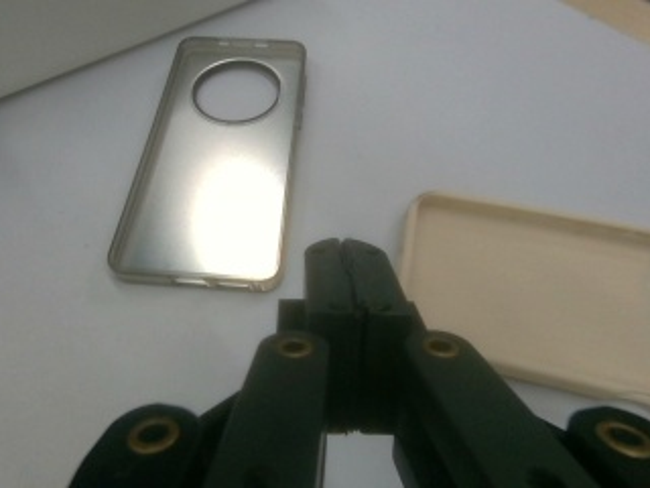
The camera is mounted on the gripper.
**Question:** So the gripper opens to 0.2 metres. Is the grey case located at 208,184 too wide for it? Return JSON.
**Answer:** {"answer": false}

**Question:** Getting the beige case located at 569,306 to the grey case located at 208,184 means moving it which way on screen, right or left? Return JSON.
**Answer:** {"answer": "left"}

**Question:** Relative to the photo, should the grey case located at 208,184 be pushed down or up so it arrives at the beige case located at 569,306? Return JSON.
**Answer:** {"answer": "down"}

